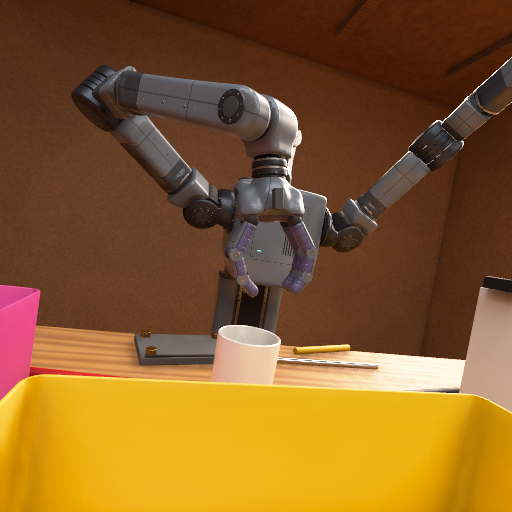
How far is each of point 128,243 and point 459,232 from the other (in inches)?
106.32

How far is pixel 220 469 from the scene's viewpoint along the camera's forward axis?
9.23 inches

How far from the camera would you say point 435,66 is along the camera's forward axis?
231.6 cm

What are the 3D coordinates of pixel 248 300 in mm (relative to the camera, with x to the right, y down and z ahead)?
(-27, 159, 1152)

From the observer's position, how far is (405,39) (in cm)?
209.0

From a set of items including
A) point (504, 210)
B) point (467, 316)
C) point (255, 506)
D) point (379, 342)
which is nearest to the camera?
point (255, 506)

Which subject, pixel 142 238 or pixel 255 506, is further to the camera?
pixel 142 238

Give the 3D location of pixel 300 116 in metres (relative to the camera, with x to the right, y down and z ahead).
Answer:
(0.347, -1.087, 2.518)

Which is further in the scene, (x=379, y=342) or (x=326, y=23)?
(x=379, y=342)

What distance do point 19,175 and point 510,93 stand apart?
8.242ft

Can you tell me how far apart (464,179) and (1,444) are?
3368 millimetres

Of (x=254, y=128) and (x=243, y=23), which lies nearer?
(x=254, y=128)

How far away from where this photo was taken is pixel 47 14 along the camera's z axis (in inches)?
80.77

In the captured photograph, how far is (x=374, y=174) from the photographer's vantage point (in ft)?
8.928

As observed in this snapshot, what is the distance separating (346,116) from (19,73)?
2298mm

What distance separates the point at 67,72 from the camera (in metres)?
2.107

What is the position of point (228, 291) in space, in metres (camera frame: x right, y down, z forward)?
(-0.096, 0.124, 1.132)

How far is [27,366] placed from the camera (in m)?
0.390

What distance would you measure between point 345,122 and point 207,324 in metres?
1.950

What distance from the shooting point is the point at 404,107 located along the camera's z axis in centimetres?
273.5

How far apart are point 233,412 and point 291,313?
2.460 metres

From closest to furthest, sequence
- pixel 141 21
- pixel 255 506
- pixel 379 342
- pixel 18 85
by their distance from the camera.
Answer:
pixel 255 506 < pixel 18 85 < pixel 141 21 < pixel 379 342

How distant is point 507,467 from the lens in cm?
25.9
